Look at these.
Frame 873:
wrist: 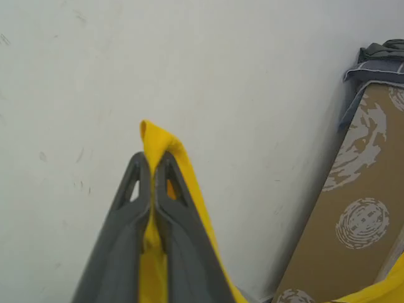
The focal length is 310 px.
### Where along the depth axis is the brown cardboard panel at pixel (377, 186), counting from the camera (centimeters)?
It's about 101.3 centimeters away.

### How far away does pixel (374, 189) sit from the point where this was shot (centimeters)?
It's roughly 101.6 centimeters from the lens.

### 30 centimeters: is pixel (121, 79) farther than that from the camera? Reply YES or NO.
YES

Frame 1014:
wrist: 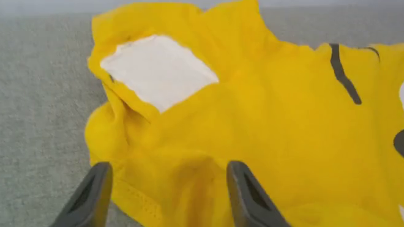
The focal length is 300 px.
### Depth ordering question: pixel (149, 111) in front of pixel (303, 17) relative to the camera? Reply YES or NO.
YES

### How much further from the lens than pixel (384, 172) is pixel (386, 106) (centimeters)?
Approximately 4.1 centimeters.

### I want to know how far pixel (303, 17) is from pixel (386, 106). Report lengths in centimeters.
About 13.3 centimeters apart.

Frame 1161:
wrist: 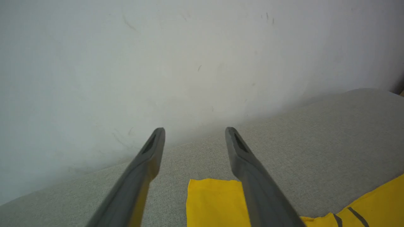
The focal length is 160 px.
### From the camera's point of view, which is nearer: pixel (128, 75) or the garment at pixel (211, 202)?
The garment at pixel (211, 202), it seems.

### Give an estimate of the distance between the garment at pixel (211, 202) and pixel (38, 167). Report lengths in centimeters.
Approximately 45.5 centimeters.

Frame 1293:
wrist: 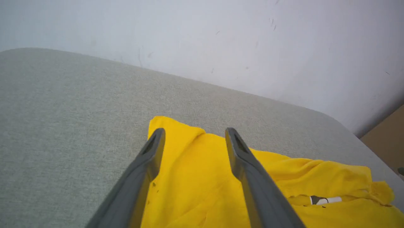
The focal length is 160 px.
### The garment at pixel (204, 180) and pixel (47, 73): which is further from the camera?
Pixel (47, 73) is deeper.

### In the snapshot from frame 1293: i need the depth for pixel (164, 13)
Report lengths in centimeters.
The depth is 46.6 centimeters.

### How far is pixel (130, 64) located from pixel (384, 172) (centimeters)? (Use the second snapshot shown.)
It comes to 15.9 centimeters.

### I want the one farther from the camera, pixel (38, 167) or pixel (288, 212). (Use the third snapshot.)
That would be pixel (38, 167).

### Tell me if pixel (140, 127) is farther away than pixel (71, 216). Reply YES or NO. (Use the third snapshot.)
YES

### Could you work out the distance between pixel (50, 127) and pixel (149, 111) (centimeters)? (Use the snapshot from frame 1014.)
I get 5.9 centimeters.

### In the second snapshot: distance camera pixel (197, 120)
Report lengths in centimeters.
It's about 15.9 centimeters away.

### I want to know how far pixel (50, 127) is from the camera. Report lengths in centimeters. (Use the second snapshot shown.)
It's 16.3 centimeters away.

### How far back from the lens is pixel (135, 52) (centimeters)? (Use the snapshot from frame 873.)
50.0 centimeters from the camera.

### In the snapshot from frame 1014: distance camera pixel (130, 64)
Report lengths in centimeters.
I'd estimate 18.0 centimeters.

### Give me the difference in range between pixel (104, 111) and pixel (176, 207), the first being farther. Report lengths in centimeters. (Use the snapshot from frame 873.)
It's 42.5 centimeters farther away.

